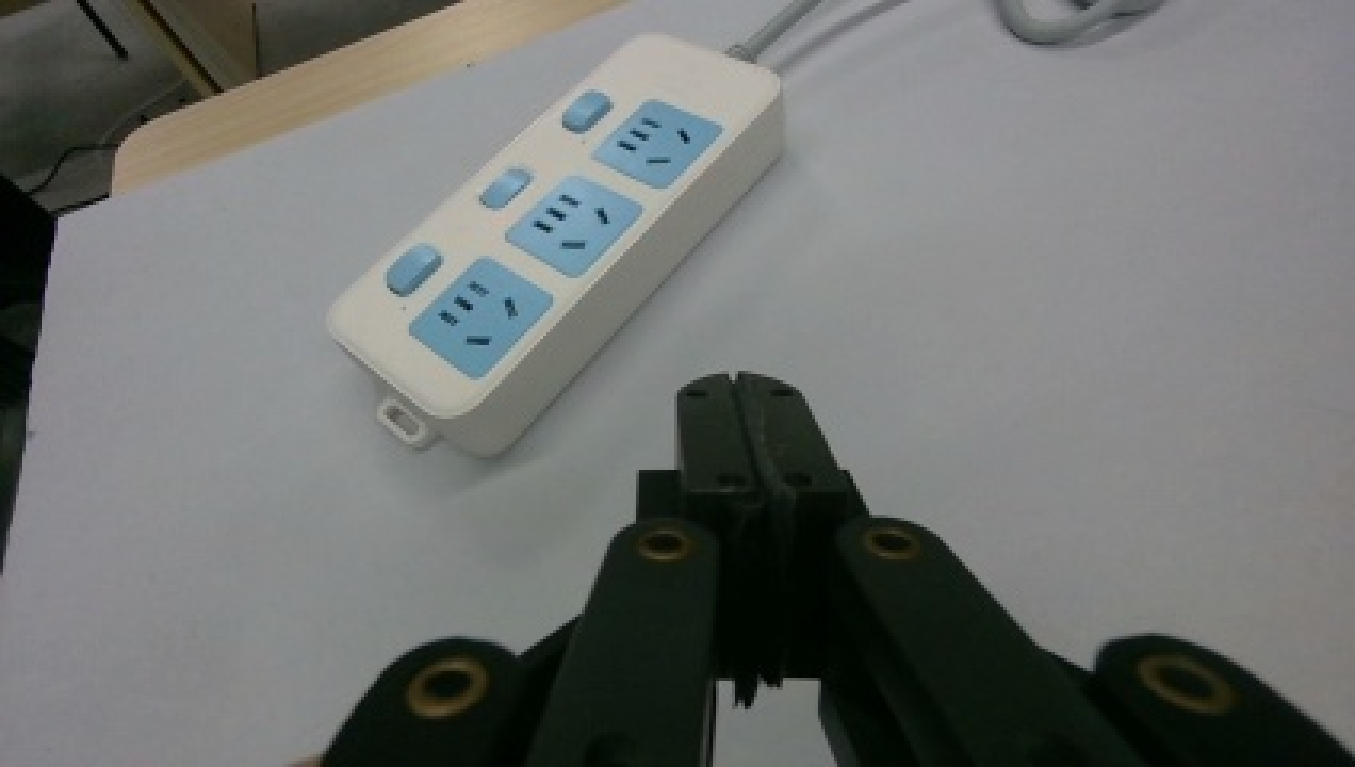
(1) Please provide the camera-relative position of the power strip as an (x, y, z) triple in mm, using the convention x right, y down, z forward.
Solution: (-58, -22, 206)
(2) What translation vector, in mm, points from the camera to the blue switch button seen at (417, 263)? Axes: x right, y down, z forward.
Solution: (-82, -38, 217)
